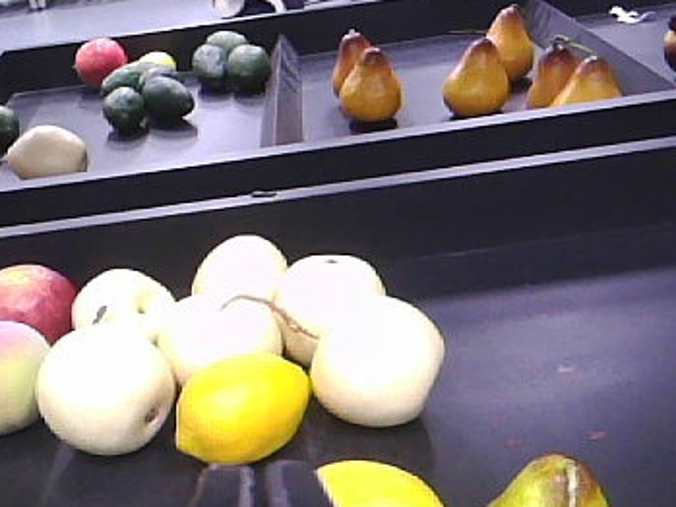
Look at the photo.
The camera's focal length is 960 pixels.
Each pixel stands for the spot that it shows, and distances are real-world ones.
Straight-line distance, the spot at pixel x=332, y=438 to the spot at pixel x=603, y=28: 106.7 cm.
The range from the camera to the spot at pixel x=669, y=6 is 157.5 cm.
The camera's distance to the spot at pixel x=332, y=438 comes out to 59.6 cm.
Out of the spot at pixel x=603, y=28 and the spot at pixel x=295, y=298, the one further from the camera is the spot at pixel x=603, y=28.
The depth at the spot at pixel x=16, y=310 is 68.5 cm.
The spot at pixel x=361, y=99 has a depth from the camera of 117.0 cm.
From the look of it, the spot at pixel x=456, y=391 is 63.4 cm from the camera.
The spot at pixel x=669, y=6 and the spot at pixel x=361, y=99 are 66.1 cm apart.
